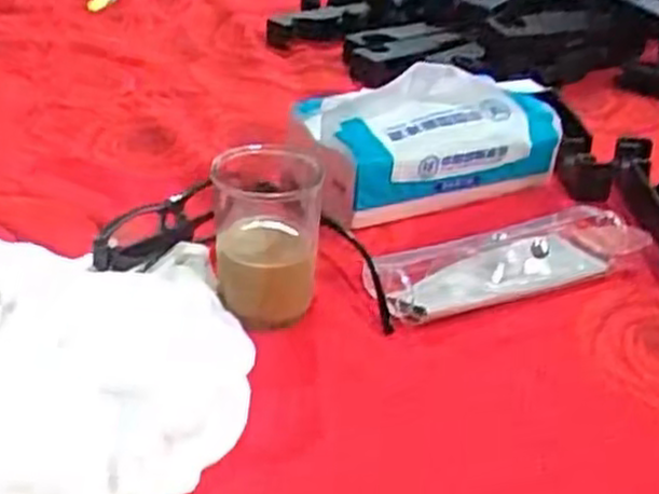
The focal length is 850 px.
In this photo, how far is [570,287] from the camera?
46.0cm

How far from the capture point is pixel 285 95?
0.664 meters

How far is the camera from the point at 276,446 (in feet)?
1.181

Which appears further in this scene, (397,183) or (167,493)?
(397,183)

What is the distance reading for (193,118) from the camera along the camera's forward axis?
2.044 ft

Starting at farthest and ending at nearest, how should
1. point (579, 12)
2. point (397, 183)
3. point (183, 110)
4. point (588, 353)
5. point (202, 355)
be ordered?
point (579, 12), point (183, 110), point (397, 183), point (588, 353), point (202, 355)

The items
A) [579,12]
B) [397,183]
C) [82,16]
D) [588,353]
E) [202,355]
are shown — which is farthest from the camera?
[82,16]

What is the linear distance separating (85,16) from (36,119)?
23.9 cm

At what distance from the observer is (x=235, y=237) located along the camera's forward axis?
0.432 meters

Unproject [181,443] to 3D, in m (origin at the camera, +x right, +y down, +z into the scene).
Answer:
(-0.059, 0.078, 0.340)

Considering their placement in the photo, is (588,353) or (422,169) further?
(422,169)

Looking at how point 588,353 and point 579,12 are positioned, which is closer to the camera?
point 588,353

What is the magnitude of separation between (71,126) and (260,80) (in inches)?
6.16

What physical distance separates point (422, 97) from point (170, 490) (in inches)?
11.23

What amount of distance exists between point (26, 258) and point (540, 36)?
48.2cm

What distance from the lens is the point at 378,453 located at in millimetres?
362

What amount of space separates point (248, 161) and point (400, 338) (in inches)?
4.62

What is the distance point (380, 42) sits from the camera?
721 millimetres

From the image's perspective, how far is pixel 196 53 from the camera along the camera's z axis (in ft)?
2.424

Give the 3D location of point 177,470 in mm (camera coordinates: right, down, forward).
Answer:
(-60, 88, 334)

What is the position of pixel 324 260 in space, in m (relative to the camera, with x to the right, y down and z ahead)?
(-0.003, 0.007, 0.466)

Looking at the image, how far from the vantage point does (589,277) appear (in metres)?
0.465

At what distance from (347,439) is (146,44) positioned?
1.645 ft
